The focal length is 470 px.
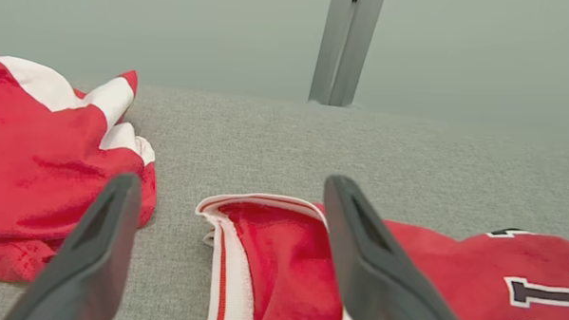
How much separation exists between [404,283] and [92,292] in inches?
2.03

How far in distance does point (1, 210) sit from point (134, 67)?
54.4 cm

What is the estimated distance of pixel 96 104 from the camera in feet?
0.92

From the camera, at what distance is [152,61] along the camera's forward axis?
718 mm

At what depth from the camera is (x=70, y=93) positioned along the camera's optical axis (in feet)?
1.14

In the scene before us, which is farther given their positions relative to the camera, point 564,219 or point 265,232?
point 564,219

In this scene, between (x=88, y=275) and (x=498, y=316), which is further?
(x=498, y=316)

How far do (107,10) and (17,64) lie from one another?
348 millimetres

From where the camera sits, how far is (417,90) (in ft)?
2.63

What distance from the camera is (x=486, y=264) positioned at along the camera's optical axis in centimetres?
21.5

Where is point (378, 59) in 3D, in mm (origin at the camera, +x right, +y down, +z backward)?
(147, -160, -765)

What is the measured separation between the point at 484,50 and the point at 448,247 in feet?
2.10

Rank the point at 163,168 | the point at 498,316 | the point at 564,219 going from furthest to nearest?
the point at 564,219
the point at 163,168
the point at 498,316

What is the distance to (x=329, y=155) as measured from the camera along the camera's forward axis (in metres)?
0.37

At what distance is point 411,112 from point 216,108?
0.49m

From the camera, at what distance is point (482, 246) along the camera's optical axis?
0.727 ft

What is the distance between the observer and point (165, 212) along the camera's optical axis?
10.71 inches

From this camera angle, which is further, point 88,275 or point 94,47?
point 94,47

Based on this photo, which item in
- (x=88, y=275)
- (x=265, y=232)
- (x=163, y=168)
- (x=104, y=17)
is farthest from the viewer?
(x=104, y=17)

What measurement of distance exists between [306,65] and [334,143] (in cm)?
39.2

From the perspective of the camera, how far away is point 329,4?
710 millimetres

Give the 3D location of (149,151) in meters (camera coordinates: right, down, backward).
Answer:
(-0.092, -0.006, -0.308)

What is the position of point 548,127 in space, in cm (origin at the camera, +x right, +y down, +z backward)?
(45.0, -5.5, -86.1)
